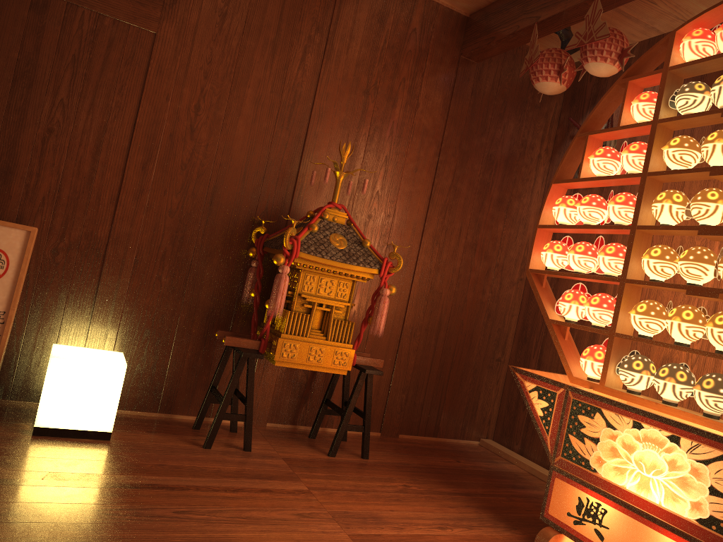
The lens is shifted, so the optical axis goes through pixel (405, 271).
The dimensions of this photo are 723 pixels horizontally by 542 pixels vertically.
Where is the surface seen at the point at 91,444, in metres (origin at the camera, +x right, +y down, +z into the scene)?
(-1.24, 0.69, 2.47)

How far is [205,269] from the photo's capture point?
122 inches

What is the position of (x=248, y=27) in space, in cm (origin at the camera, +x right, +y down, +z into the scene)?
(-78, -122, 313)

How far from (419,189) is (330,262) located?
40.0 inches

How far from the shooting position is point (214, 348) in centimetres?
316

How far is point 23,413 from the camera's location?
2.67 meters

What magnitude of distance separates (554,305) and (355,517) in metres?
1.33

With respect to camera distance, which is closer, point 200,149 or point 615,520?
point 615,520

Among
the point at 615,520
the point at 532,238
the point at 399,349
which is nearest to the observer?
the point at 615,520

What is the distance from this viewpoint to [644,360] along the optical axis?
2.39m

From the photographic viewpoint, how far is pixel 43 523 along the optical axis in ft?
5.76

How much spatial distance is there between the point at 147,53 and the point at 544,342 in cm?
265

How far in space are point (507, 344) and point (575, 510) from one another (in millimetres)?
1730

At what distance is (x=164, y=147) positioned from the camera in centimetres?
298

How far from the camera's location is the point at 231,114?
3117 millimetres

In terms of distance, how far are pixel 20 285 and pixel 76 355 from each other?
42 cm

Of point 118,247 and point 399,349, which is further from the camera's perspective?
point 399,349

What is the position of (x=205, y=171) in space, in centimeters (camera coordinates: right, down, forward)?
(-98, -49, 308)

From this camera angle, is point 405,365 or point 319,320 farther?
point 405,365

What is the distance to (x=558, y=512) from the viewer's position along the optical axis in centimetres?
241

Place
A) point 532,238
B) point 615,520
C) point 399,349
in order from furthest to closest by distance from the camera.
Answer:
point 532,238, point 399,349, point 615,520

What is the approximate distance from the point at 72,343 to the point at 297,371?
1.09m

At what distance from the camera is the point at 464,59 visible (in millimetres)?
3702
